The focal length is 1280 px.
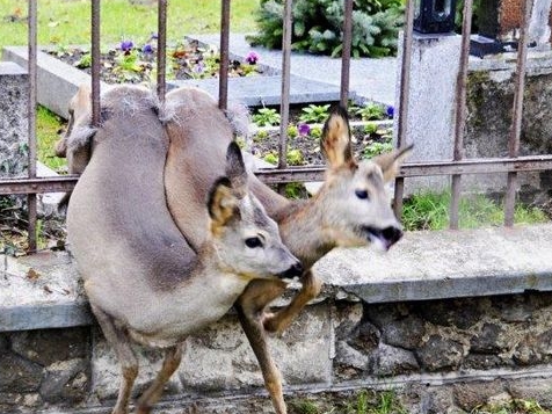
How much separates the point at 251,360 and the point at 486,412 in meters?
1.08

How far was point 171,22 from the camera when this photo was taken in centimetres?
1248

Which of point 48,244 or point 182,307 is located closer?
point 182,307

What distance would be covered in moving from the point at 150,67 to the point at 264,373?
16.0 ft

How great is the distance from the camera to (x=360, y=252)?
5432mm

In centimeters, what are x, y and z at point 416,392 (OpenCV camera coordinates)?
(61, 80, 551)

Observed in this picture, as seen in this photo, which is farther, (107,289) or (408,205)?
(408,205)

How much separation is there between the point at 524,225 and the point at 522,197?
108 centimetres

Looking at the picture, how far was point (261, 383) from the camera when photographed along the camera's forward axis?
528cm

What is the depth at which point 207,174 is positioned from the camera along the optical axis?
5.07m

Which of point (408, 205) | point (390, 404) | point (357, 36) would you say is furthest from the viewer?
point (357, 36)

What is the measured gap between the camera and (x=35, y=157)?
513 centimetres

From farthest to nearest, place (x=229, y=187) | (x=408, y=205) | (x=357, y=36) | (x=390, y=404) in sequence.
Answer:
(x=357, y=36) > (x=408, y=205) > (x=390, y=404) > (x=229, y=187)

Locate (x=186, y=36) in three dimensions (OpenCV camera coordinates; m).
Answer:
(-0.78, -1.48, 11.13)

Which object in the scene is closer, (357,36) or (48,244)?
(48,244)

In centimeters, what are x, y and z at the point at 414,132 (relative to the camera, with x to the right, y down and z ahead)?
(74, -40, 692)

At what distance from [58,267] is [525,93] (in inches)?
110

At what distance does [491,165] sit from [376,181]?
1.02 m

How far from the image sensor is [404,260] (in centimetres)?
541

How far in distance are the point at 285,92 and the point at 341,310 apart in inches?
36.8

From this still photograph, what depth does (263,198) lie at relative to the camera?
16.8 feet

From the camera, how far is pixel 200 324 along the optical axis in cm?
468

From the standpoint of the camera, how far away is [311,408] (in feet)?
17.5
